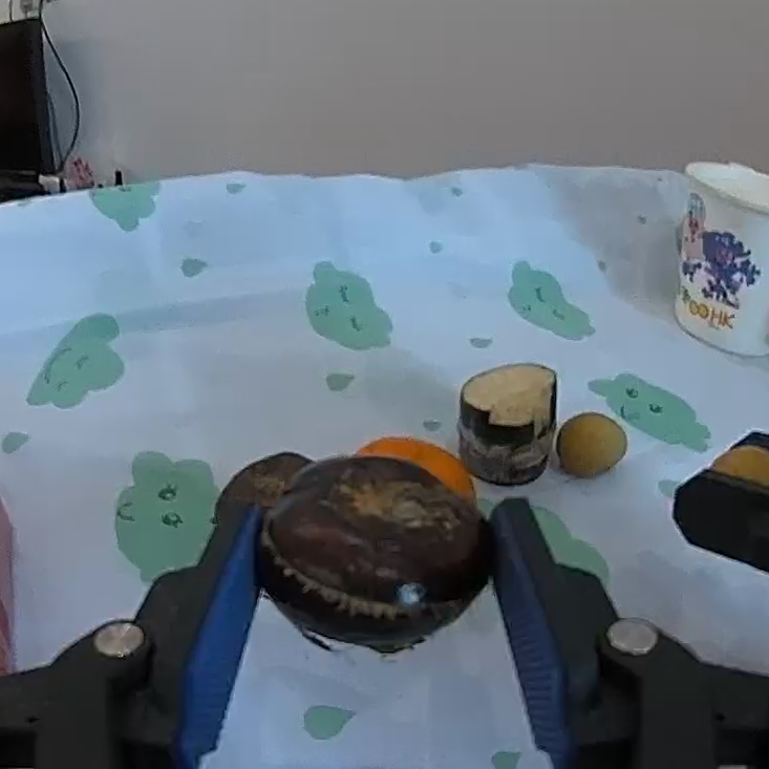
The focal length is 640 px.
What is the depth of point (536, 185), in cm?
41.7
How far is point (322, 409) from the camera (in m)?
0.28
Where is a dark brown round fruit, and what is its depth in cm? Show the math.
Pixel: (374, 552)
Edges: (265, 527), (488, 577)
Size in the image = sqrt((488 - 265)**2 + (577 - 527)**2) = 229 px
True size ~ 4.0 cm
Distance from the camera = focal length * true size / size in the image = 640 * 4.0 / 229 = 11.2 cm
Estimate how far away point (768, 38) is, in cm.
96.0
